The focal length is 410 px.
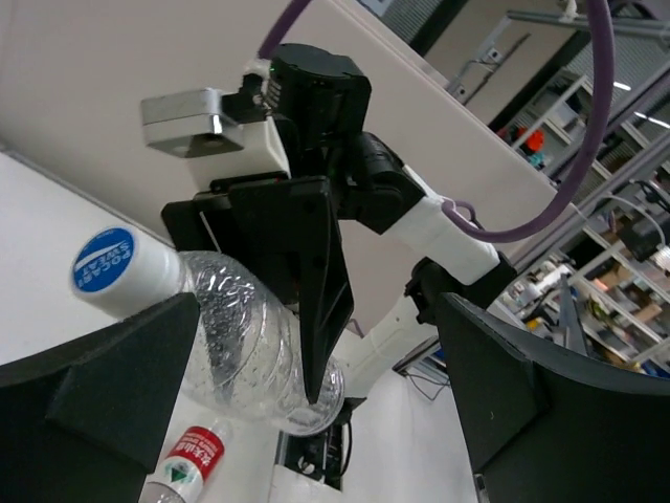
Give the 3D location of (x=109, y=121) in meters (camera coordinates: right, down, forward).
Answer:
(-0.426, -0.254, 0.757)

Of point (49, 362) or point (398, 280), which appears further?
point (398, 280)

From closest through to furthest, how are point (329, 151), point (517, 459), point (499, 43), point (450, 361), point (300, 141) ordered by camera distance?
point (517, 459), point (450, 361), point (300, 141), point (329, 151), point (499, 43)

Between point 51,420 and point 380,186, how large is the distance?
29.1cm

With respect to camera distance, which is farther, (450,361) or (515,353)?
(450,361)

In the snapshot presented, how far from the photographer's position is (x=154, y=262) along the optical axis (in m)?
0.144

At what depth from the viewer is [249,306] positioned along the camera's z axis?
7.27 inches

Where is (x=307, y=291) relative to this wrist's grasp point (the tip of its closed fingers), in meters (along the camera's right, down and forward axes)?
(-0.012, 0.003, 0.086)

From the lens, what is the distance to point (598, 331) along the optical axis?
13.818 ft

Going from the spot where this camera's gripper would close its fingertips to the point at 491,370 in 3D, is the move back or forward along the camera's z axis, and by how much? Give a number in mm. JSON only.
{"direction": "back", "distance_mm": 48}

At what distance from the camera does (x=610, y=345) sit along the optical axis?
4.214 meters

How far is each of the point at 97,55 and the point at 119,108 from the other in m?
0.090

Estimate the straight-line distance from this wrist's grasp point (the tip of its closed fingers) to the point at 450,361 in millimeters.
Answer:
49

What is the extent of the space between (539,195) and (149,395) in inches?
33.92

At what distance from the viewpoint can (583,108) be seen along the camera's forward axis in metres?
3.233

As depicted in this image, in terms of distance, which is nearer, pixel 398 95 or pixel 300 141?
pixel 300 141

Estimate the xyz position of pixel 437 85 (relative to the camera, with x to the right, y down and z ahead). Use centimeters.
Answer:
(17.5, -30.2, 71.7)

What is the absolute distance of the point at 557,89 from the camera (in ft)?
10.871

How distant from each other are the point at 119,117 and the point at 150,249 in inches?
29.08

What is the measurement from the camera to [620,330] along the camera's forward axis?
4.171 metres

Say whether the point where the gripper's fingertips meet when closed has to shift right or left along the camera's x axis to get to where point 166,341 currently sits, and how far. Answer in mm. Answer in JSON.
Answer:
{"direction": "left", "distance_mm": 44}

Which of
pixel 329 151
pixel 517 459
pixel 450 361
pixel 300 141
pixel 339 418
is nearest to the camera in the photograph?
pixel 517 459

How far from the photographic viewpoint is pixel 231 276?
18.6 cm

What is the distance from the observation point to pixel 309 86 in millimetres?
261

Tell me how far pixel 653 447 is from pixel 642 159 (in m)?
0.847

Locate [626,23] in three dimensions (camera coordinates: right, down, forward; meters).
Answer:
(0.703, -0.568, 0.987)

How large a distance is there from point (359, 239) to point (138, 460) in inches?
31.54
